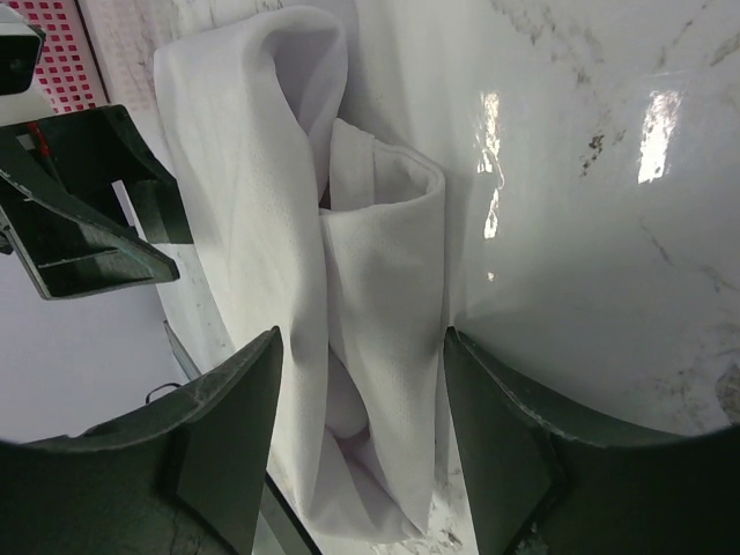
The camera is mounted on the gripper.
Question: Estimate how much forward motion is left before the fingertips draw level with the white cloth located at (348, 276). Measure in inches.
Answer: Approx. 0.4 inches

